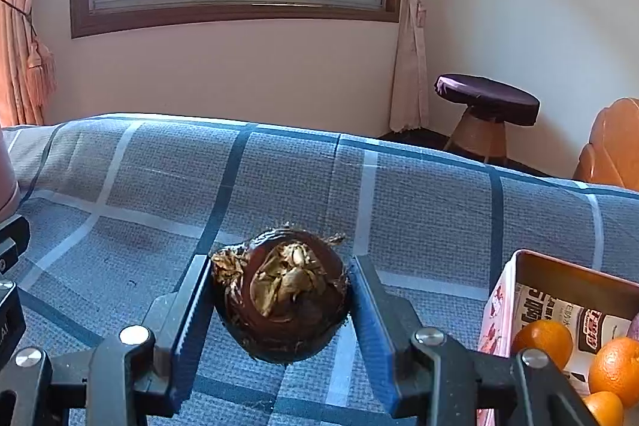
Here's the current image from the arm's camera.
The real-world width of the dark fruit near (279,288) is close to 4.0cm.
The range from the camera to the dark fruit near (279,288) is 10.0cm.
